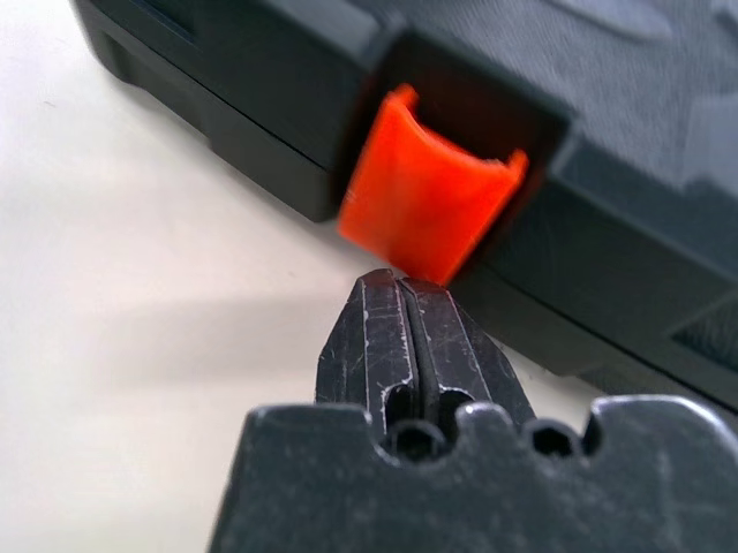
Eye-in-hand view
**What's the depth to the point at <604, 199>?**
Roughly 6.9 centimetres.

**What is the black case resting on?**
A pale, light-coloured surface

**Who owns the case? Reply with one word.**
Unknown

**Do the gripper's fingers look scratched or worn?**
Yes, their dark surface has visible scuffs and scratches.

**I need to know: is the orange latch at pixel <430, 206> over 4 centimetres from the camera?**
Yep.

